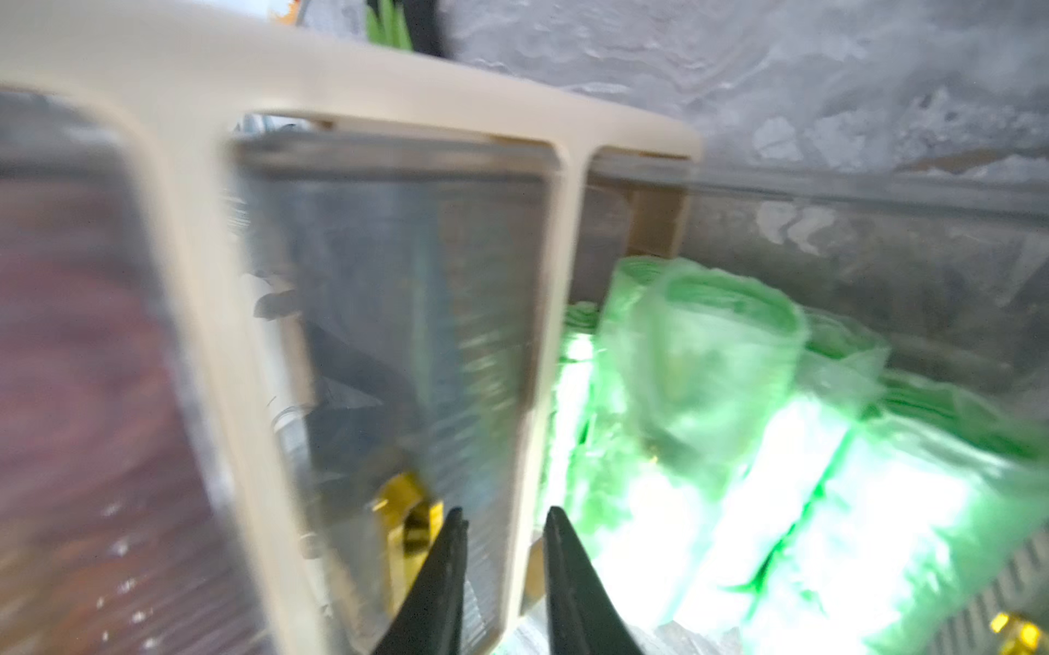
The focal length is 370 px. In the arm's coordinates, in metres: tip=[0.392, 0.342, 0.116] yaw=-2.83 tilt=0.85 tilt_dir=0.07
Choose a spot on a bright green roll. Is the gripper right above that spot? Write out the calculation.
Bright green roll: pixel (930, 499)
Going straight down, the gripper lands at: (625, 442)
Error right in the image ≈ 0.069 m
Error up in the image ≈ 0.017 m (measured parallel to the ground, though from here the point appears below the landing spot)
Image right, in the arm's axes = (cos(yaw), sin(yaw)) = (cos(-2.83), sin(-2.83)) = (-0.952, -0.307)
Image up, in the arm's axes = (-sin(yaw), cos(yaw)) = (0.307, -0.952)
Move = error right × image right + error up × image up = 0.069 × (-0.952, -0.307) + 0.017 × (0.307, -0.952) = (-0.060, -0.037) m
Target = tip + move = (0.392, 0.342) + (-0.060, -0.037) = (0.332, 0.305) m
Distance to move = √((-0.060)² + (-0.037)²) = 0.070 m
Lined up (within 0.02 m)? 0.070 ≥ 0.02, so no
